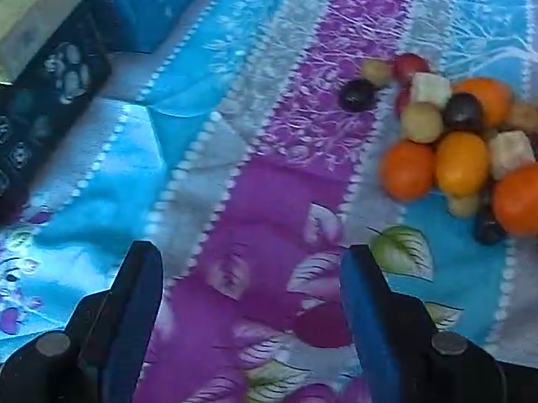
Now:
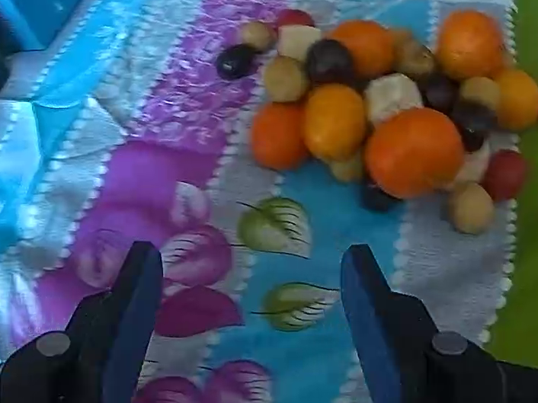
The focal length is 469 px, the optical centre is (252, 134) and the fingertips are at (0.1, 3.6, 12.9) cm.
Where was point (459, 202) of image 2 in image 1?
out of view
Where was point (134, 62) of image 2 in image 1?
[253, 81]
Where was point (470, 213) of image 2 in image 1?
out of view
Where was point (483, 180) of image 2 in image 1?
out of view
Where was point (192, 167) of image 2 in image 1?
[322, 191]
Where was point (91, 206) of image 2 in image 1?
[218, 219]
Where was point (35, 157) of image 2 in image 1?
[155, 163]
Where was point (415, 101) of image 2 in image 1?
[530, 155]
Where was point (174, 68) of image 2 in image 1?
[294, 92]
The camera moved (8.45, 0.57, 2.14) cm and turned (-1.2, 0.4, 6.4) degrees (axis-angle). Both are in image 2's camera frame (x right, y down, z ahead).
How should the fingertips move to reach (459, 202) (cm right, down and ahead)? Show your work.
Same point in image 1: out of view, so can't triangulate
Estimated depth: about 22.0 cm
Right of the camera: about 10.5 cm
Down from the camera: about 3.4 cm
From the fingertips = (right, down, depth) - fingertips = (10.5, 3.4, 22.0) - (0.1, 3.6, 12.9) = (10.4, -0.2, 9.1) cm
Between the fingers? no
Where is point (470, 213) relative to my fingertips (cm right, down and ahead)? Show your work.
Same point in image 1: out of view, so can't triangulate
Estimated depth: about 21.6 cm
Right of the camera: about 11.0 cm
Down from the camera: about 4.0 cm
From the fingertips = (right, down, depth) - fingertips = (11.0, 4.0, 21.6) - (0.1, 3.6, 12.9) = (10.9, 0.4, 8.7) cm
Between the fingers? no
